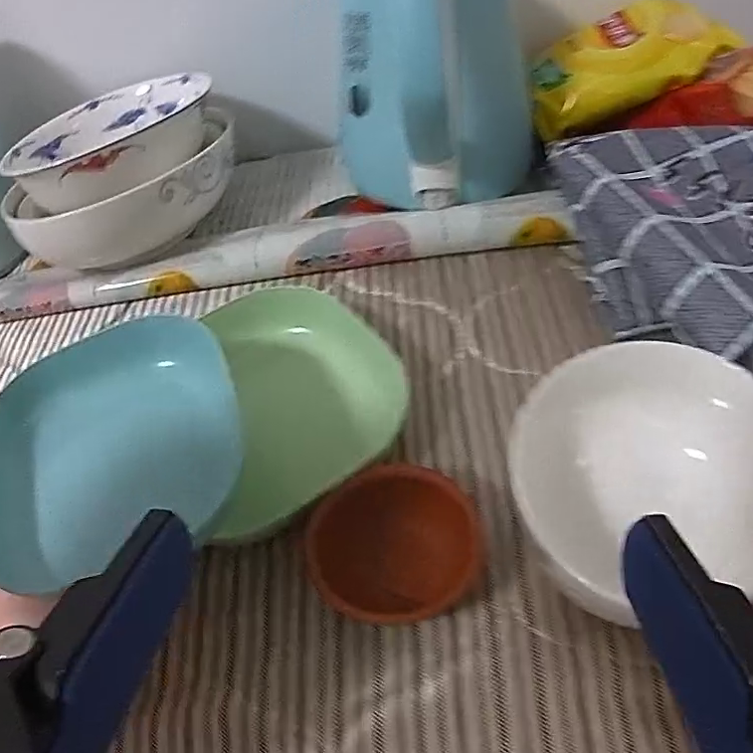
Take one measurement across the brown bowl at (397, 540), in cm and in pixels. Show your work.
Real span ≈ 7.1 cm
Edge pixels: (308, 573), (476, 517)
Span in pixels = √((476 - 308)² + (573 - 517)²) = 177 px
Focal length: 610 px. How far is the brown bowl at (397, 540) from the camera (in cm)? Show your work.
Depth = focal length × real span / span in pixels = 610 × 7.1 / 177 = 24.5 cm
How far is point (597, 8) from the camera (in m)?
0.47
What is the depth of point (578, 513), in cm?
23.5
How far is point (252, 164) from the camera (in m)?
0.53
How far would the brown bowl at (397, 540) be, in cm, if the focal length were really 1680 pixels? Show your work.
Depth = focal length × real span / span in pixels = 1680 × 7.1 / 177 = 67.4 cm
